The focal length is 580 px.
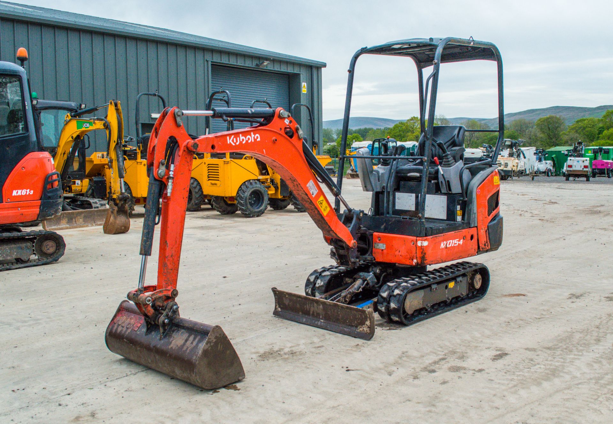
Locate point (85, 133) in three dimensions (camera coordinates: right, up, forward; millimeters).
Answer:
(-4923, 1738, 12812)

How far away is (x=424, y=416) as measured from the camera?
3.73m

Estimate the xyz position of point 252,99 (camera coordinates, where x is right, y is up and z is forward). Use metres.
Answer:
(-2.19, 4.51, 23.14)

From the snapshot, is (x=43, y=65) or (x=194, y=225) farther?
(x=43, y=65)

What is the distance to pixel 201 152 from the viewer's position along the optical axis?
4504mm

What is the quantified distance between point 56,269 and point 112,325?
4185 millimetres

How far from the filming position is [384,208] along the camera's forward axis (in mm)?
6719

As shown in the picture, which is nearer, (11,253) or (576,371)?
(576,371)

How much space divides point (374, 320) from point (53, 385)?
272cm

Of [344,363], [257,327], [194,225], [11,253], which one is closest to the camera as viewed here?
[344,363]

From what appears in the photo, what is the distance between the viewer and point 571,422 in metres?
3.62

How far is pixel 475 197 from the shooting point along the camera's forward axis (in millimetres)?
6402

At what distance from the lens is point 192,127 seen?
20.4 metres

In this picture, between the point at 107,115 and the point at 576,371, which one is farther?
the point at 107,115

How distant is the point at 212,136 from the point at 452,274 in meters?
3.08

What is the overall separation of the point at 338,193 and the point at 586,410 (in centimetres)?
314

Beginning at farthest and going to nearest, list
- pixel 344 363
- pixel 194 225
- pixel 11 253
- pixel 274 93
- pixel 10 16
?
pixel 274 93 → pixel 10 16 → pixel 194 225 → pixel 11 253 → pixel 344 363

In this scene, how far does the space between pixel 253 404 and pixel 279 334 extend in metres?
1.49

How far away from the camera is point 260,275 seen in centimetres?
799

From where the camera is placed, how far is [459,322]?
19.0ft

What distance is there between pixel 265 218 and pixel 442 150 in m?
8.41

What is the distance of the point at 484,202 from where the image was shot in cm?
656

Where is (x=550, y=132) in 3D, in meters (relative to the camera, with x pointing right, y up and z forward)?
(32.40, 10.57, 76.38)
